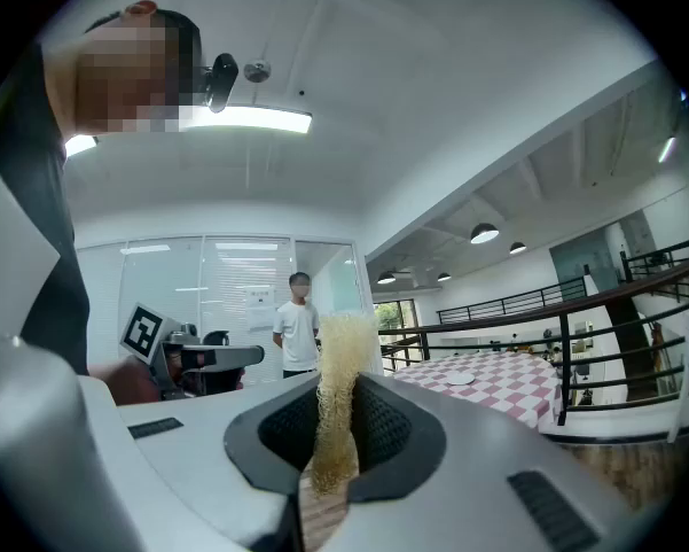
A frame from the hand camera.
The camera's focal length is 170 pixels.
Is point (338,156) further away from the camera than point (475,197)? No
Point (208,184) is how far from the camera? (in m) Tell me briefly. Maybe 1.79 metres.
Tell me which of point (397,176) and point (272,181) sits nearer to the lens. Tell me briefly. Going with point (397,176).
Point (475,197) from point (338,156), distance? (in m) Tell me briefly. Just about 3.03 metres.
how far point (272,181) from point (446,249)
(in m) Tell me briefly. Roughly 5.36 metres in a straight line.
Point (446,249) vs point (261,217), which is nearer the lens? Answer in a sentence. Point (261,217) is closer to the camera.
